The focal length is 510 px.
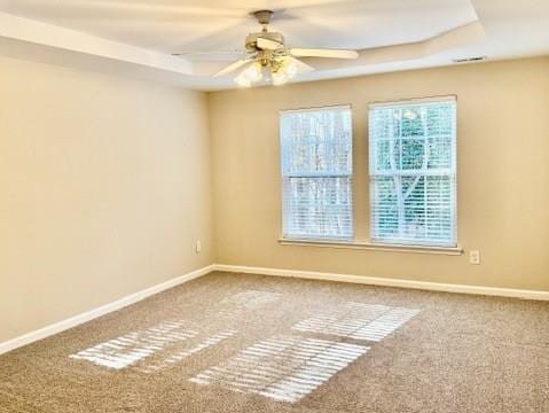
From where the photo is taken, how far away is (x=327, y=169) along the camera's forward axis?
18.8ft

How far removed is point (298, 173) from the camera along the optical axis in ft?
19.4

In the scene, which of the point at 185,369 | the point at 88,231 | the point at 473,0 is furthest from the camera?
the point at 88,231

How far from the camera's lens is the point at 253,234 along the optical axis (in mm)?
6234

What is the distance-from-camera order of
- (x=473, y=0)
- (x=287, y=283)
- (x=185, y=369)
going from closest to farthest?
(x=473, y=0)
(x=185, y=369)
(x=287, y=283)

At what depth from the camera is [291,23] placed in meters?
3.79

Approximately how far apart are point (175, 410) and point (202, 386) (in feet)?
1.07

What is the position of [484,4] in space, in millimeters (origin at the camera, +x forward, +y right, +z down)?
(2895, 1207, -1165)

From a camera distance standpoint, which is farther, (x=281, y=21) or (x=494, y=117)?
(x=494, y=117)

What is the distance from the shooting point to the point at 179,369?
3468mm

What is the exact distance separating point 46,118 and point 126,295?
6.22 feet

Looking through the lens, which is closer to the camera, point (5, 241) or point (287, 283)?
point (5, 241)

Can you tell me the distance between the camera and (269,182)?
20.0 ft

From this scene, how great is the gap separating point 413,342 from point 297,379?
3.51 feet

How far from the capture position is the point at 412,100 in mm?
5185

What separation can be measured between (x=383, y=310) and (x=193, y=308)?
1.78 metres

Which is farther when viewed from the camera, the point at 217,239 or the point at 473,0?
the point at 217,239

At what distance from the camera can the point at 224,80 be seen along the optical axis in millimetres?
5397

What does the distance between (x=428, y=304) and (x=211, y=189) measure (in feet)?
9.68

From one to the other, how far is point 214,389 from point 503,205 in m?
3.32

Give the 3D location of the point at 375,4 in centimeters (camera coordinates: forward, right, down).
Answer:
(335, 67, -135)

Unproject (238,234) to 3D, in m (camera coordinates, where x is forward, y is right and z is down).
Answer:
(6.33, -0.44, 0.35)

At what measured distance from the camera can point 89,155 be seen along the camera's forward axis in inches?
180
